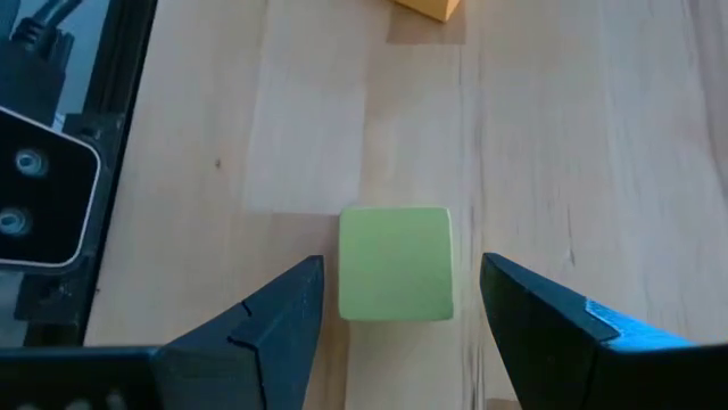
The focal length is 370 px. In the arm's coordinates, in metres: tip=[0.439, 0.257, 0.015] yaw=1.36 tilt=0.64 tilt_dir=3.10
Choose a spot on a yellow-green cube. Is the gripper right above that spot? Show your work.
Yellow-green cube: pixel (396, 264)
Going straight down, the gripper lands at: (405, 268)
Error right in the picture ≈ -0.002 m
Error up in the picture ≈ 0.000 m
Picture right, in the arm's axes = (cos(yaw), sin(yaw)) = (cos(1.36), sin(1.36)) = (0.209, 0.978)
Picture up, in the arm's axes = (-sin(yaw), cos(yaw)) = (-0.978, 0.209)
Move = error right · picture right + error up · picture up = -0.002 · (0.209, 0.978) + 0.000 · (-0.978, 0.209) = (0.000, -0.002) m
Goal = tip + move = (0.439, 0.257) + (0.000, -0.002) = (0.439, 0.255) m
Distance to move = √(0.000² + (-0.002)²) = 0.002 m
Lined up (within 0.02 m)? 0.002 < 0.02, so yes
